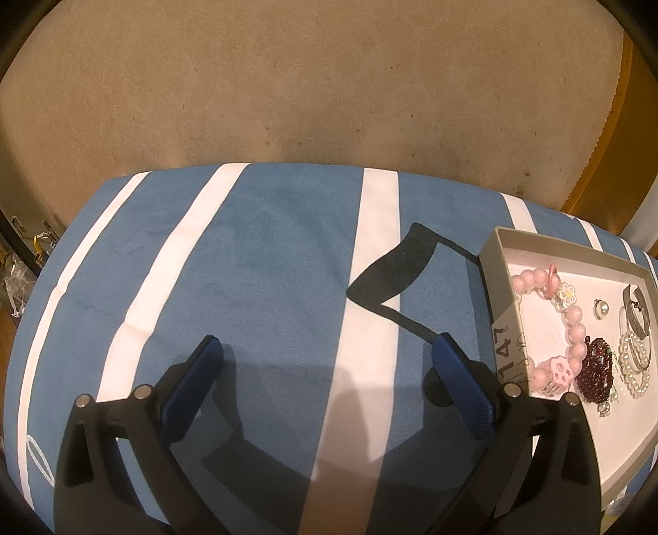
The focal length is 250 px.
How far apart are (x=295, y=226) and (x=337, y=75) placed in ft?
0.471

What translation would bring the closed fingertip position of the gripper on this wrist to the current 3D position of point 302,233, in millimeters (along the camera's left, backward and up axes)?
(15, -26, 57)

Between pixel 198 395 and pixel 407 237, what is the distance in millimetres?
143

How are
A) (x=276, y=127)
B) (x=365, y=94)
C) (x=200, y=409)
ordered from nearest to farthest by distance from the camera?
(x=200, y=409) < (x=365, y=94) < (x=276, y=127)

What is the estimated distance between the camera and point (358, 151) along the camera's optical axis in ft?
0.770

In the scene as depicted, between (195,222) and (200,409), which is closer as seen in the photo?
(200,409)

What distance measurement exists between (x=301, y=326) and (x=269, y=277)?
0.113 feet

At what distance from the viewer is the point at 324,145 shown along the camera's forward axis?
234 mm

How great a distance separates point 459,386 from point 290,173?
18.9 centimetres

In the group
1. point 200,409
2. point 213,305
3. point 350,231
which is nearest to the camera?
point 200,409

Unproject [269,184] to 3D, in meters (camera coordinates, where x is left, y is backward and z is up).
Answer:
(0.046, -0.188, 0.067)

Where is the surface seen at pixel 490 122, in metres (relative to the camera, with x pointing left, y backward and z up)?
(-0.155, -0.173, 0.140)

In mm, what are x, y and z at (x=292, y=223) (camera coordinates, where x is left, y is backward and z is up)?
(23, -162, 30)

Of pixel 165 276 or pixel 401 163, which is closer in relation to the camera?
pixel 165 276

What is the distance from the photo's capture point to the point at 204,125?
22.1cm

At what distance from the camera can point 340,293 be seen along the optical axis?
0.432 feet

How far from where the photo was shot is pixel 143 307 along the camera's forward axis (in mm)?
125

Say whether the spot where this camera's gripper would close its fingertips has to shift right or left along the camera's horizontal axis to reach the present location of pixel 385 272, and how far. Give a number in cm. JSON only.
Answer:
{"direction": "right", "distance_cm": 3.2}

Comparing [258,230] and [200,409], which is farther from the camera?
[258,230]

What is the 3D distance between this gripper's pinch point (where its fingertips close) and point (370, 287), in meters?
0.034

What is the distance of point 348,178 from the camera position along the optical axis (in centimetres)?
19.1

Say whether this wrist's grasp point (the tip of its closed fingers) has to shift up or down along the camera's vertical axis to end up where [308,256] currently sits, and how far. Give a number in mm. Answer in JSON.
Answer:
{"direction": "up", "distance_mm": 42}

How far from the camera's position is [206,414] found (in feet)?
0.307

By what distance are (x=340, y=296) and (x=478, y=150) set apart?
0.210 m

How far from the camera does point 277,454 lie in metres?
0.085

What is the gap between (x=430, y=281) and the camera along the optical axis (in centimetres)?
13.5

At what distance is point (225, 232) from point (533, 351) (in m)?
0.208
